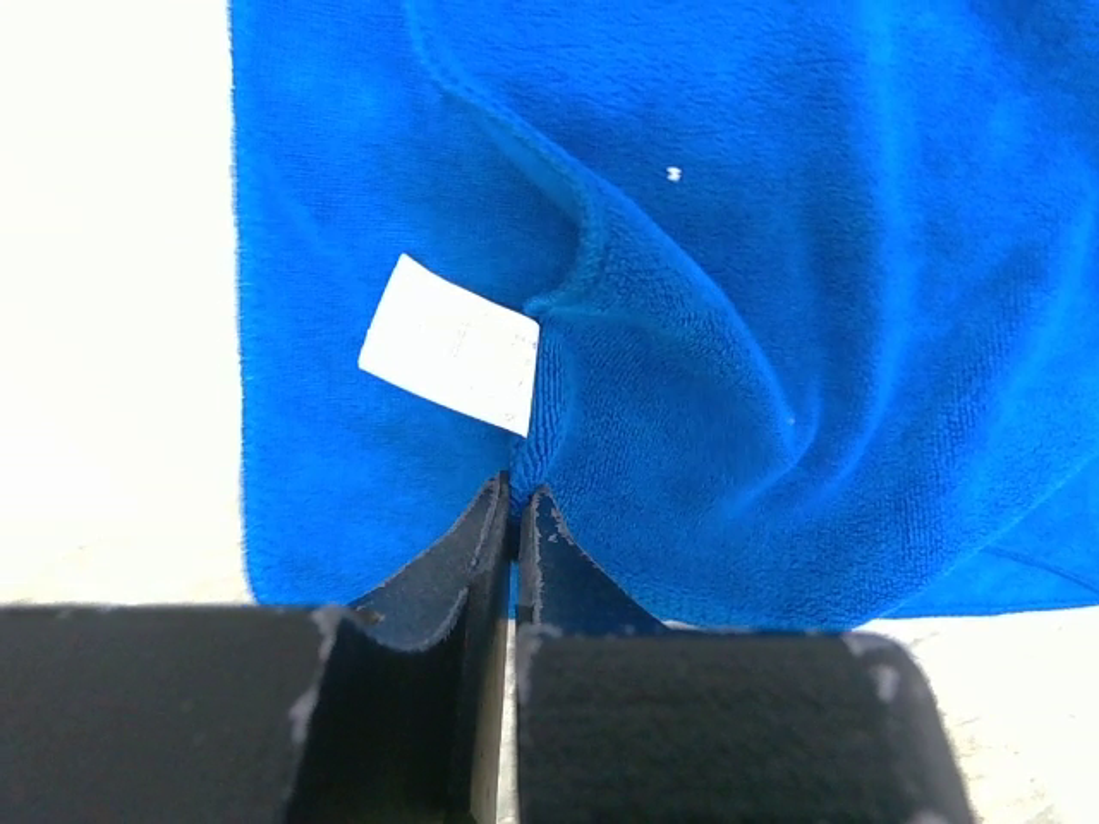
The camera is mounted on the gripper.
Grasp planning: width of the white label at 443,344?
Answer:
Approximately 2.6 centimeters.
